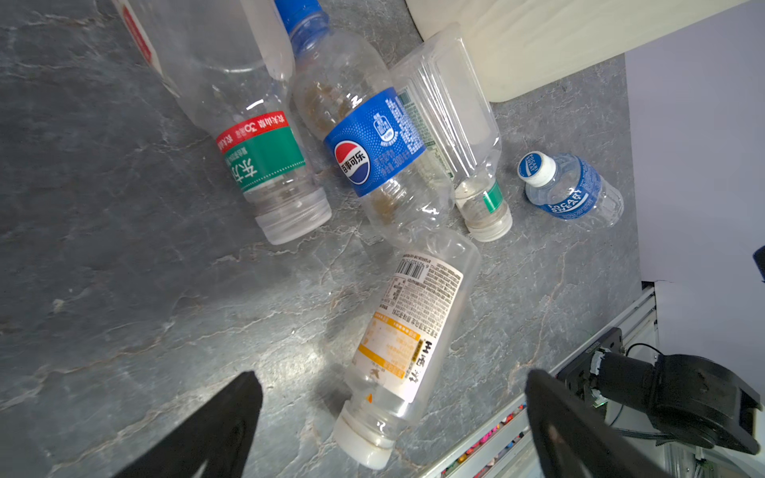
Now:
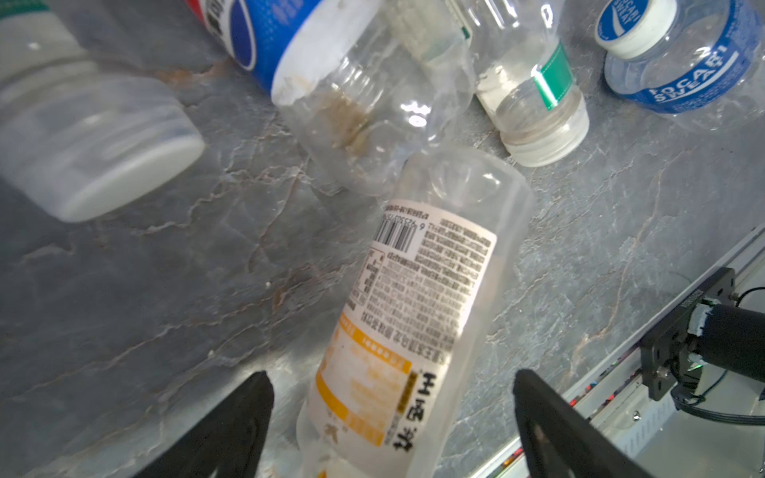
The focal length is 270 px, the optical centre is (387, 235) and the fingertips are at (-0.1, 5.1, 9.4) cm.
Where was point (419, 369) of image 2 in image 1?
[424, 338]
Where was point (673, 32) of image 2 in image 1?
[556, 177]
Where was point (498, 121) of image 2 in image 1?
[463, 213]
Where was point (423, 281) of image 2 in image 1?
[427, 293]
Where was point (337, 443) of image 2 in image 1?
[378, 378]
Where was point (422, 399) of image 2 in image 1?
[424, 355]
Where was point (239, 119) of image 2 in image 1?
[330, 198]
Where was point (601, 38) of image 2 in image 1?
[520, 175]
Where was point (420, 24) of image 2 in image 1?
[428, 165]
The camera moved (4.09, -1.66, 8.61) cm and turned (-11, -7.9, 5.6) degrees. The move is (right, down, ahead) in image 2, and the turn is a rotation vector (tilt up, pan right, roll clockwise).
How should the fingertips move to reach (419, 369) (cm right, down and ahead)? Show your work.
Match in image 1: (424, 338)
Lens distortion: small
Corrected for the turn = (424, 338) rotated by (11, 7.9, -5.6) degrees = (467, 278)
Disparity in y = 278 − 369 = -91 px
Pixels from centre = 278 − 235 = 43 px
Depth = (focal length × move down − pixels from centre × move ahead) ÷ disparity = (270 × (-1.66) − 43 × 8.61) ÷ (-91) = (-448.2 − 370.23) ÷ (-91) = -818.43 ÷ (-91) = 9.0 cm
Right of the camera ≈ 1.1 cm
Down from the camera ≈ 4.2 cm
Offset = (right, down, depth) − fingertips = (1.1, 4.2, 9.0) − (-0.1, 5.1, 9.4) = (1.2, -0.9, -0.4) cm
Between the fingers? maybe
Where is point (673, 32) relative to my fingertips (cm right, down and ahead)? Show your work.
Match in image 1: (556, 177)
Lens distortion: small
Corrected for the turn = (556, 177) rotated by (11, 7.9, -5.6) degrees = (618, 88)
Disparity in y = 88 − 32 = 56 px
Pixels from centre = 88 − 235 = -147 px
Depth = (focal length × move down − pixels from centre × move ahead) ÷ disparity = (270 × (-1.66) − (-147) × 8.61) ÷ 56 = (-448.2 − (-1265.67)) ÷ 56 = 817.47 ÷ 56 = 14.6 cm
Right of the camera ≈ 15.6 cm
Down from the camera ≈ -10.3 cm
Offset = (right, down, depth) − fingertips = (15.6, -10.3, 14.6) − (-0.1, 5.1, 9.4) = (15.7, -15.4, 5.2) cm
Between the fingers? no
